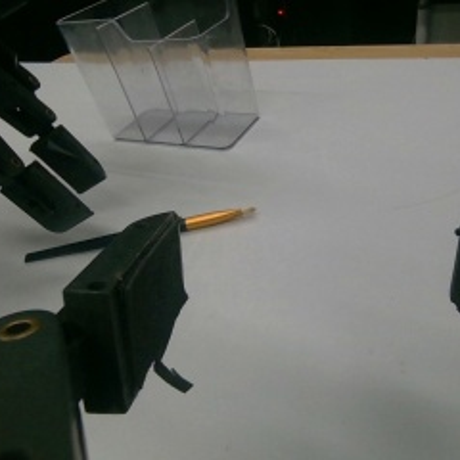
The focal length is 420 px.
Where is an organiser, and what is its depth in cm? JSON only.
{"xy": [158, 50], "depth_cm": 28.5}
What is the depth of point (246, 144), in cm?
32.9
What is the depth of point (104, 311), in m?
0.067
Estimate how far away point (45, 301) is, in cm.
23.3
